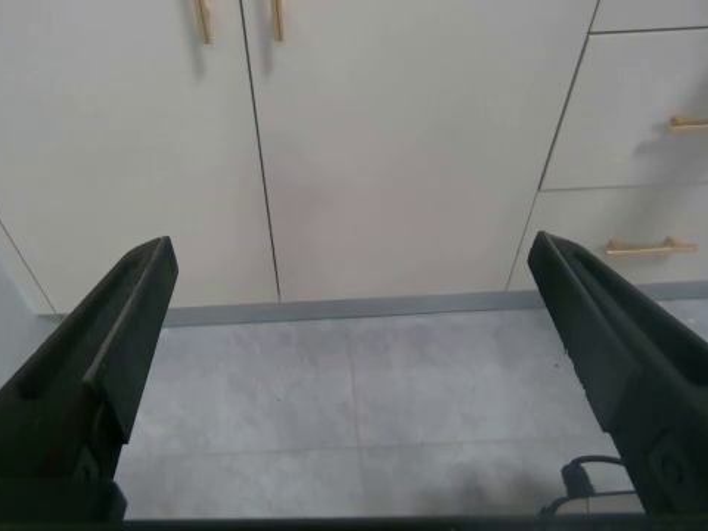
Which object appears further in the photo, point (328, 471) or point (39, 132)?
point (328, 471)

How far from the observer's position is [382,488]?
29.88 inches

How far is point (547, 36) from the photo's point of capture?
1.970 ft

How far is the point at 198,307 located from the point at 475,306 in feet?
1.865

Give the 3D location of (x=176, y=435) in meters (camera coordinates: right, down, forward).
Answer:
(-0.310, 0.297, 0.803)

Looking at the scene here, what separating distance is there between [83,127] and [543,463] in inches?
34.00

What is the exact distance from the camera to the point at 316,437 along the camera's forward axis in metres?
0.815

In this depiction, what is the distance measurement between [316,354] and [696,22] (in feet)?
2.488

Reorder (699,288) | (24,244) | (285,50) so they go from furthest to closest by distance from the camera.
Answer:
1. (699,288)
2. (24,244)
3. (285,50)

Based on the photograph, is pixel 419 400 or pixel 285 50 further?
pixel 419 400

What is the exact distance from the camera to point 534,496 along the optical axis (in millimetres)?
763

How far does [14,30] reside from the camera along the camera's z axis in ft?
1.704

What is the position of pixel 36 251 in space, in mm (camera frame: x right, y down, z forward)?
(-512, -23, 729)

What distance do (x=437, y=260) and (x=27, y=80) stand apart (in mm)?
656

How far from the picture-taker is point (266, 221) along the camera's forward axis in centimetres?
74.8

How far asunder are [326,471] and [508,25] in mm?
693

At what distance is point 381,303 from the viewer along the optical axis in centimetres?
98.8

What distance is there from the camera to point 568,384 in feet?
2.955

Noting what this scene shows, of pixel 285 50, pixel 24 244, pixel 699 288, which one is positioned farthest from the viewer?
pixel 699 288

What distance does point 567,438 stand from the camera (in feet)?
2.722

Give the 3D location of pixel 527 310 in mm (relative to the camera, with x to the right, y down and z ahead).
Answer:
(359, 94, 1018)

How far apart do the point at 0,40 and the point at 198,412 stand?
2.060ft
